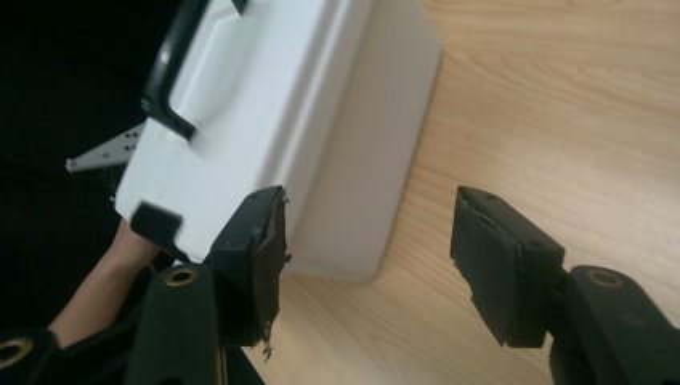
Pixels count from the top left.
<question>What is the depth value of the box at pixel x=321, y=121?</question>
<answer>Looks like 0.187 metres.</answer>
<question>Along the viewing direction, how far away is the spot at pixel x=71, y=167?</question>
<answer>Depth: 0.323 metres.</answer>
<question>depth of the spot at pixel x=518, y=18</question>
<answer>Roughly 0.273 metres.</answer>
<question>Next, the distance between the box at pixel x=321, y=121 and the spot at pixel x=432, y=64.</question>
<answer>About 0.147 metres.</answer>
